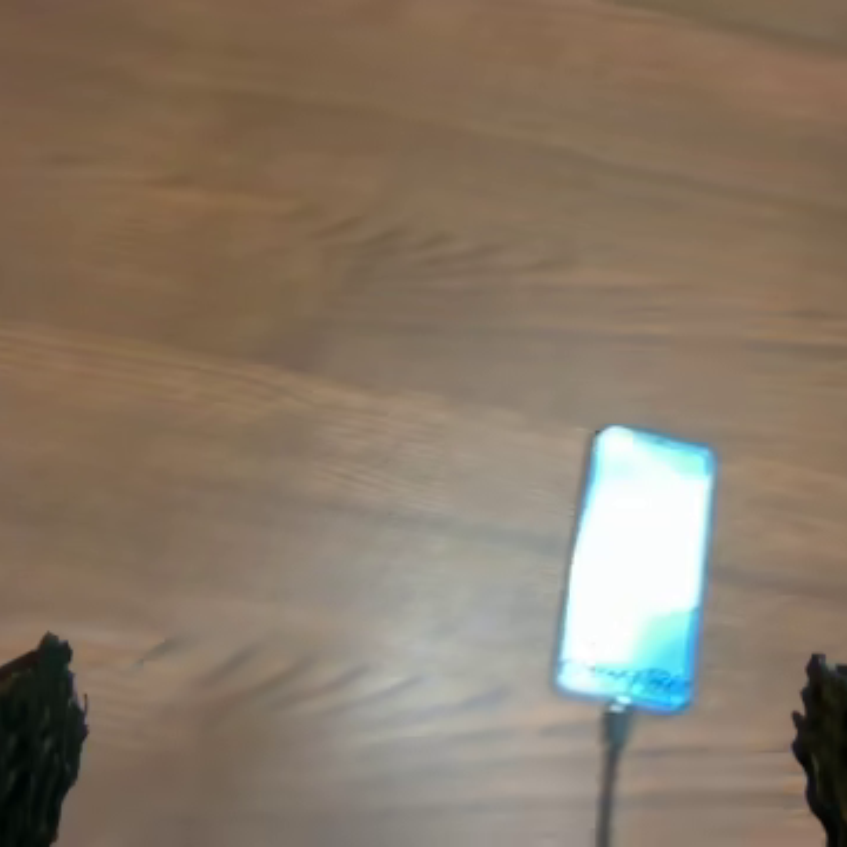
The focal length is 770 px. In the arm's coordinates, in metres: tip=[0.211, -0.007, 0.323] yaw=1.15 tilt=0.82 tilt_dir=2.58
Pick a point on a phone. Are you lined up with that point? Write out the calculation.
Phone: pixel (643, 568)
Where the gripper would land if lowered straight down: (348, 706)
Error right in the picture ≈ 0.168 m
Error up in the picture ≈ 0.077 m
Picture right, in the arm's axes = (cos(yaw), sin(yaw)) = (cos(1.15), sin(1.15)) = (0.408, 0.913)
Picture up, in the arm's axes = (-sin(yaw), cos(yaw)) = (-0.913, 0.408)
Move = error right × picture right + error up × picture up = 0.168 × (0.408, 0.913) + 0.077 × (-0.913, 0.408) = (-0.002, 0.185) m
Target = tip + move = (0.211, -0.007) + (-0.002, 0.185) = (0.209, 0.178) m
Length of the move = √((-0.002)² + 0.185²) = 0.185 m
Lined up (within 0.02 m)? 0.185 ≥ 0.02, so no
